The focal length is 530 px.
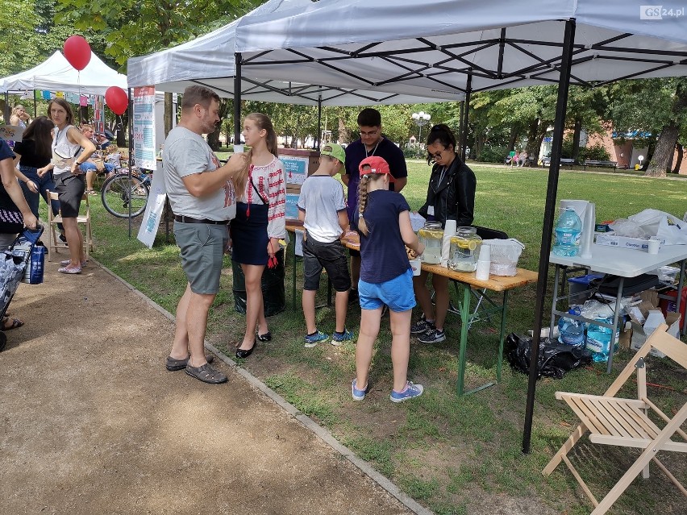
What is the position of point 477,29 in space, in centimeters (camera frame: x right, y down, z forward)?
(67, -113, 262)

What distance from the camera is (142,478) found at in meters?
2.66

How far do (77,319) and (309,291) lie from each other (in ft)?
7.16

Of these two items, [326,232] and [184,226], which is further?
[326,232]

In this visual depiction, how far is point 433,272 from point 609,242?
6.79ft

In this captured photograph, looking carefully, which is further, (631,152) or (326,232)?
(631,152)

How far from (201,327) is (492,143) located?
160 ft

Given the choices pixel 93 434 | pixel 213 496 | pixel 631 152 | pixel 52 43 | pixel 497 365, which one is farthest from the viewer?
pixel 631 152

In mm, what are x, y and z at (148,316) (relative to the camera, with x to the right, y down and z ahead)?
(-1831, 553, 4969)

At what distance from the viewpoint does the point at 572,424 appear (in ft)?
10.9

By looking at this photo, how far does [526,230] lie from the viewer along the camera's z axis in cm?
999

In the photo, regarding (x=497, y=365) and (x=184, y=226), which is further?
(x=497, y=365)

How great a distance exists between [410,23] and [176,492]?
8.78ft

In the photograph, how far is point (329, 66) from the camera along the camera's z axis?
4.89m

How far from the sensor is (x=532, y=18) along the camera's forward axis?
239cm

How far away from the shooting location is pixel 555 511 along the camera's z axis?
2.54 metres

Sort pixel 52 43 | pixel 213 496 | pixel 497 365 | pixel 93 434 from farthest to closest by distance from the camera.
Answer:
pixel 52 43 > pixel 497 365 > pixel 93 434 > pixel 213 496

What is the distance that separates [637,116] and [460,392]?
98.4 feet

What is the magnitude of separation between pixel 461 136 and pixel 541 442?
4029mm

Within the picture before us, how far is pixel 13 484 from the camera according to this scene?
2.59 m

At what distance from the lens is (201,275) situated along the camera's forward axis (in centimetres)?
347

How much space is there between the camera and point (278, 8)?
518cm

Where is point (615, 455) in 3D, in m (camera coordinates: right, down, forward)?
(1.57, 1.15, 3.06)
